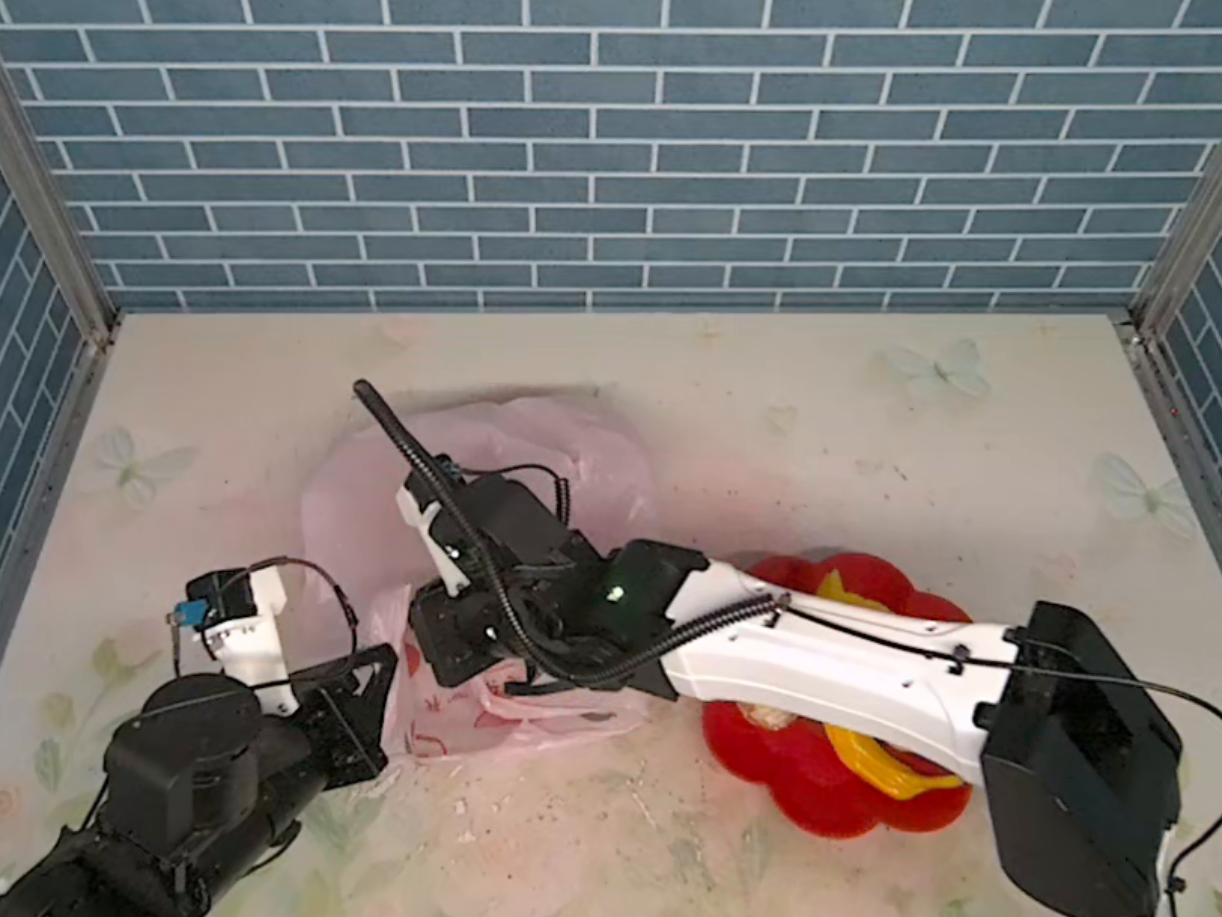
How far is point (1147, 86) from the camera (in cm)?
105.7
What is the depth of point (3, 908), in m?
0.53
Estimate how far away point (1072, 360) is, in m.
1.23
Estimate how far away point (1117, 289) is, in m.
1.26
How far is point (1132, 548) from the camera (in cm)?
105.7
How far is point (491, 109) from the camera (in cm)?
107.0
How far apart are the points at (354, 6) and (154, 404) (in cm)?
46.1
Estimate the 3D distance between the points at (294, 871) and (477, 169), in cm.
66.7
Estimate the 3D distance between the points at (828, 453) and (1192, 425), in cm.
42.5
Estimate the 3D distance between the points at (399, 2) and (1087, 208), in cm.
73.9
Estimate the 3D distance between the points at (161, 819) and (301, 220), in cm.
78.3
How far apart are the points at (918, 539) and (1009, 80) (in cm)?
44.4
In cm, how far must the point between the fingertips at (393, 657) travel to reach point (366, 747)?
10.8
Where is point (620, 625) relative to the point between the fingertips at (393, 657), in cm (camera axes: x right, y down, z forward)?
14.7, -4.2, -11.3
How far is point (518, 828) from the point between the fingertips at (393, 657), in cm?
22.9
